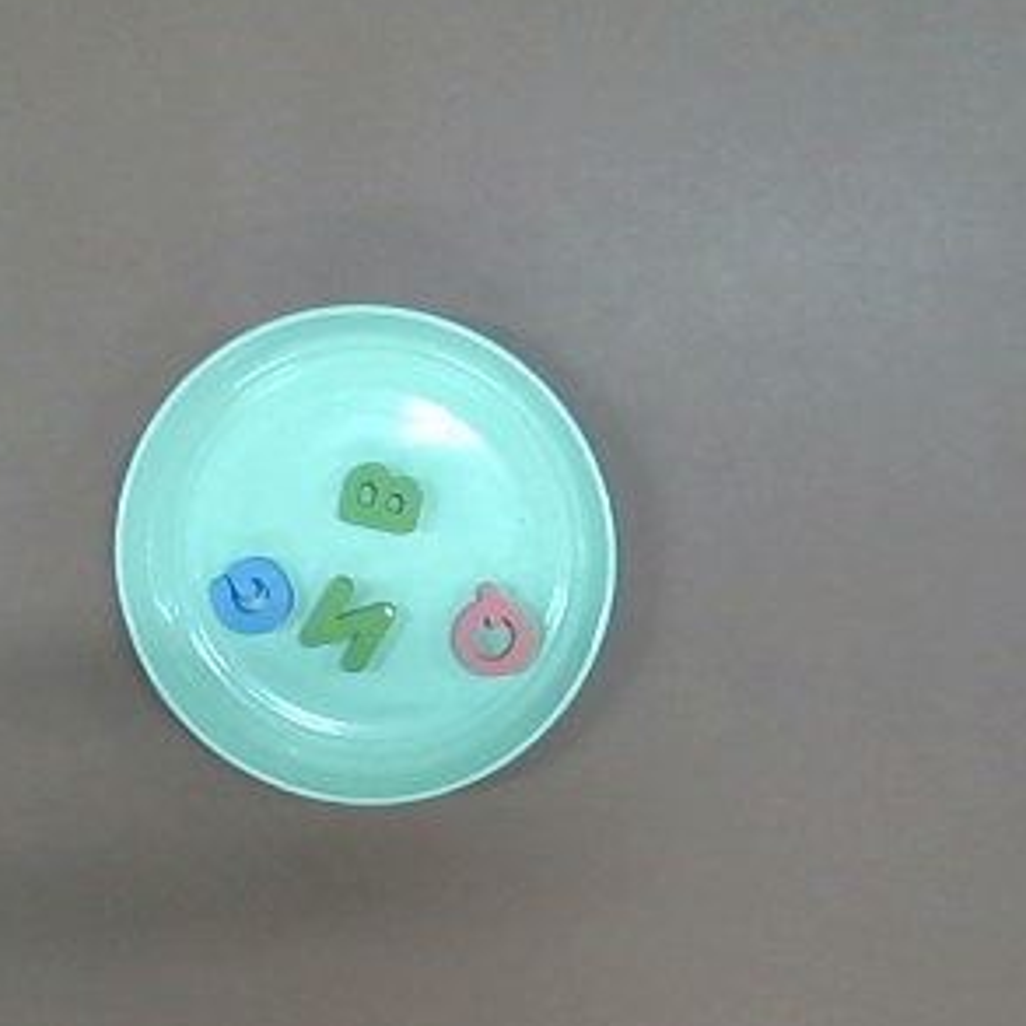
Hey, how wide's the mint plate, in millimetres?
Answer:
198mm
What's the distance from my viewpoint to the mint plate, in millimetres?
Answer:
569mm
